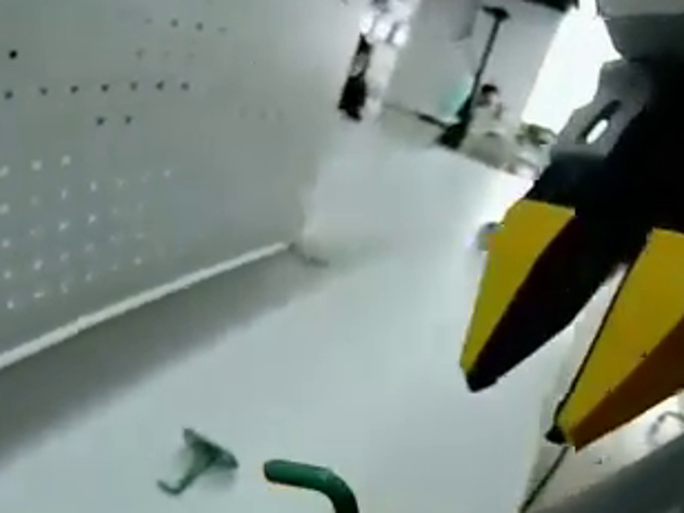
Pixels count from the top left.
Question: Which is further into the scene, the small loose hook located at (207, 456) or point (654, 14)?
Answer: The more distant is the small loose hook located at (207, 456).

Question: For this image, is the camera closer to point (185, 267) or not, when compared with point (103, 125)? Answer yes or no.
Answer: No

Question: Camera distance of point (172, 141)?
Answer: 37.8 centimetres.

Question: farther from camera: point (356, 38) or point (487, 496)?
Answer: Point (356, 38) is the farther one.

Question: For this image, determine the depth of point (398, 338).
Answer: 48.9 centimetres or so.

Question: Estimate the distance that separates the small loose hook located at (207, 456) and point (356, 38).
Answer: Straight line: 47.8 centimetres.

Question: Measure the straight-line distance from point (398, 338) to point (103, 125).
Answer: Roughly 35.0 centimetres.

